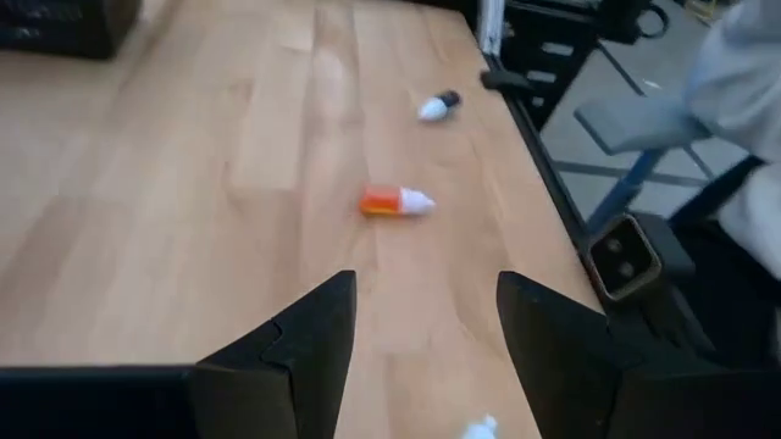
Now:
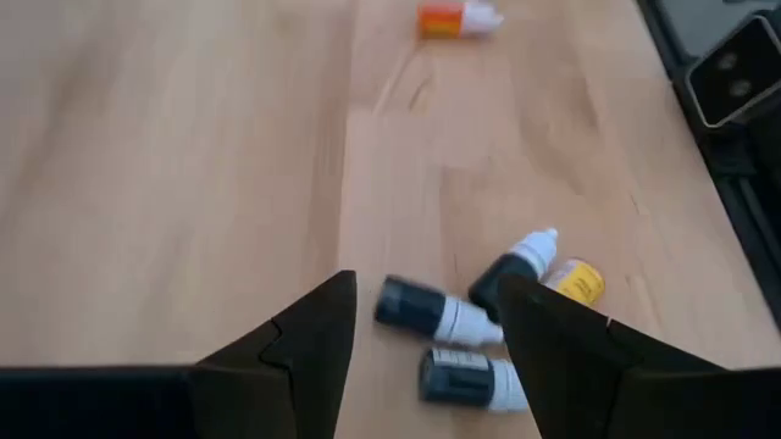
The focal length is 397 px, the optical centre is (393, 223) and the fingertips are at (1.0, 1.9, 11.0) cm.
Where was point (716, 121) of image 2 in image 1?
[614, 291]
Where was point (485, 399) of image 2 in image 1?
out of view
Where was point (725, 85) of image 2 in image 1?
[616, 264]
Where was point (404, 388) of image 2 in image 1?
out of view
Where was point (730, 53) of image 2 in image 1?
[615, 239]
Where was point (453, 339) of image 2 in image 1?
out of view
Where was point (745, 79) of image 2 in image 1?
[628, 262]
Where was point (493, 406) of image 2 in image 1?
out of view
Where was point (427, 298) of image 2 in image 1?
out of view
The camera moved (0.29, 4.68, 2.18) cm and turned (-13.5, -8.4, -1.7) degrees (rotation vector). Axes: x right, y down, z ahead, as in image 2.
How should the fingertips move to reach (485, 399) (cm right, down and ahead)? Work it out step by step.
Same point in image 1: out of view, so can't triangulate
Estimated depth ≈ 14.0 cm
Right of the camera = (x − centre x) × depth ÷ focal length = (485 − 393) × 14.0 ÷ 397 = 3.2 cm
Down from the camera = (y − centre y) × depth ÷ focal length = (399 − 223) × 14.0 ÷ 397 = 6.2 cm
Offset = (right, down, depth) − fingertips = (3.2, 6.2, 14.0) − (1.0, 1.9, 11.0) = (2.2, 4.3, 3.0) cm
Between the fingers? no
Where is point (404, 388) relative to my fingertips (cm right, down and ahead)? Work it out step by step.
Same point in image 1: out of view, so can't triangulate
Estimated depth ≈ 15.2 cm
Right of the camera = (x − centre x) × depth ÷ focal length = (404 − 393) × 15.2 ÷ 397 = 0.4 cm
Down from the camera = (y − centre y) × depth ÷ focal length = (388 − 223) × 15.2 ÷ 397 = 6.3 cm
Offset = (right, down, depth) − fingertips = (0.4, 6.3, 15.2) − (1.0, 1.9, 11.0) = (-0.6, 4.4, 4.2) cm
Between the fingers? no
